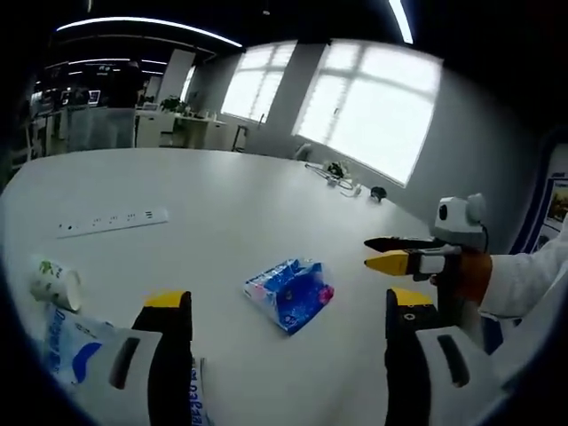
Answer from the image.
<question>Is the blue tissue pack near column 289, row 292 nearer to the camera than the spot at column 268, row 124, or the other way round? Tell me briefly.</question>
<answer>The blue tissue pack near column 289, row 292 is closest.</answer>
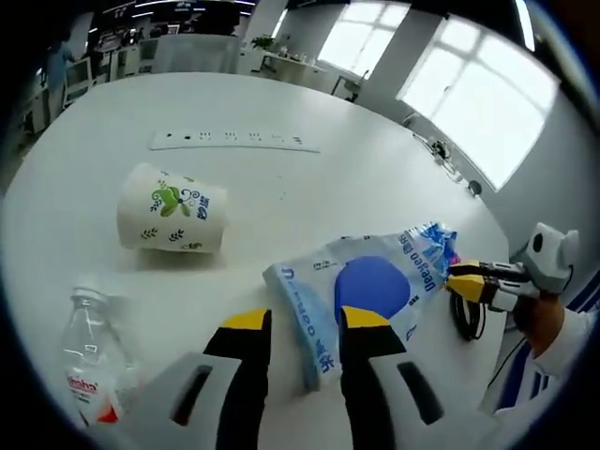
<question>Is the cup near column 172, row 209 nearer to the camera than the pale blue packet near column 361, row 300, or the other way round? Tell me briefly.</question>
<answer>The cup is closest.</answer>
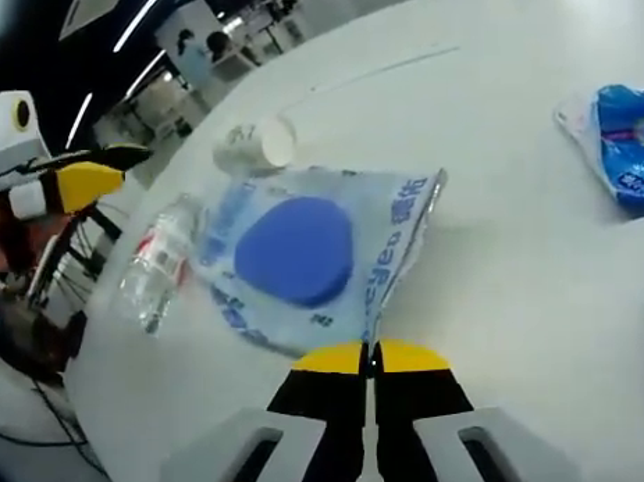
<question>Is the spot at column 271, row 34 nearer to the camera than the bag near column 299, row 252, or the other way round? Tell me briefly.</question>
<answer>The bag near column 299, row 252 is closest.</answer>
